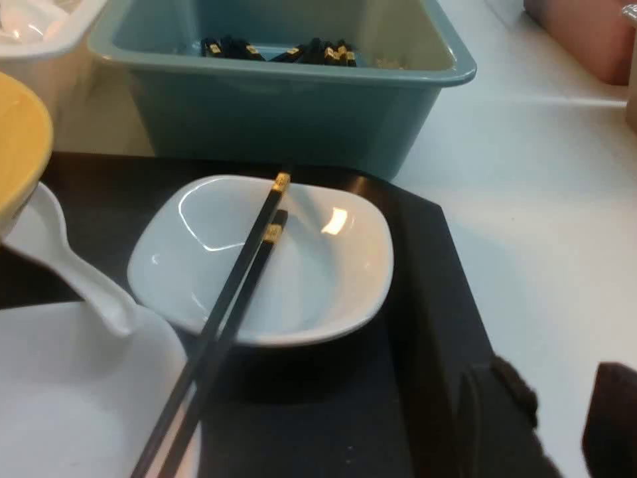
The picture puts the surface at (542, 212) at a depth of 399 mm.
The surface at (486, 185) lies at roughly 424 mm from the camera.
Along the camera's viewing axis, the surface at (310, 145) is 399 mm out.
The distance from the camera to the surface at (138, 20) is 397 mm.
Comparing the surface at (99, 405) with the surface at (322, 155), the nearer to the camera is the surface at (99, 405).
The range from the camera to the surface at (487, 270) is 347 mm.
